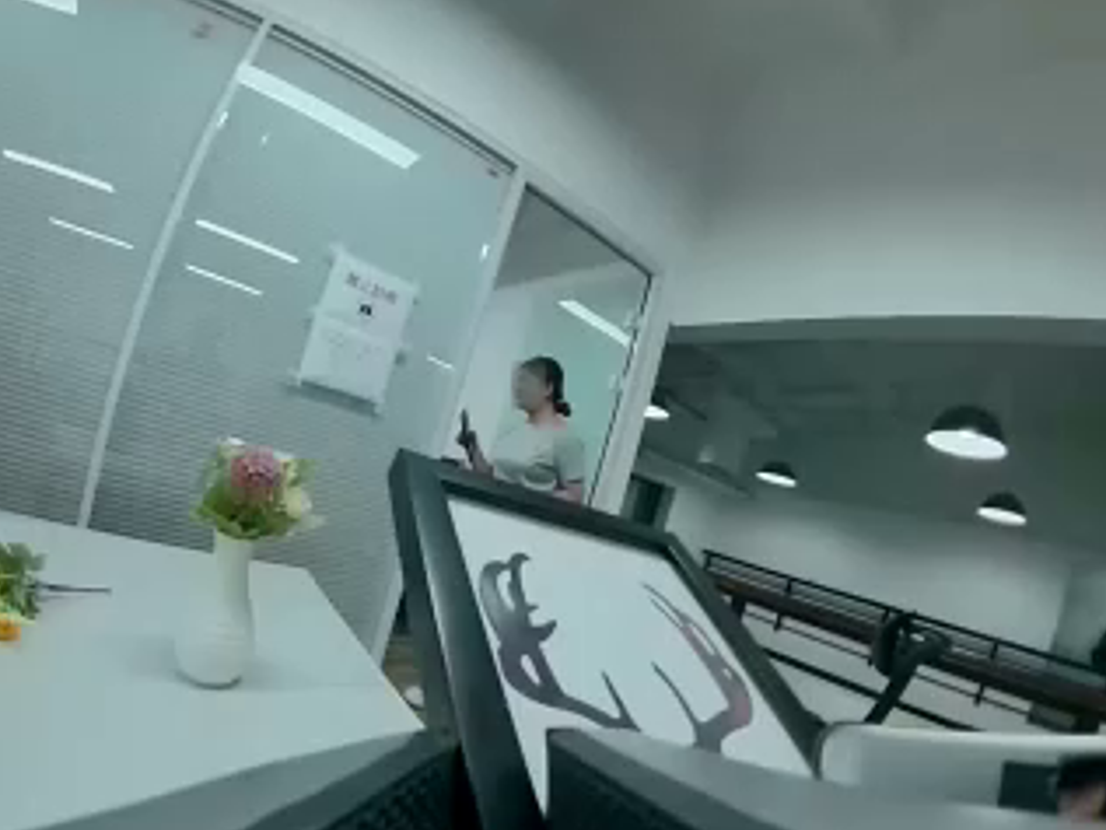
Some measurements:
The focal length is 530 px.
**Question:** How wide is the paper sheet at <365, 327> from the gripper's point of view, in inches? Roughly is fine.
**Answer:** around 14 in

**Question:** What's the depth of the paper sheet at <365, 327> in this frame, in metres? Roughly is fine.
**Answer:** around 1.84 m

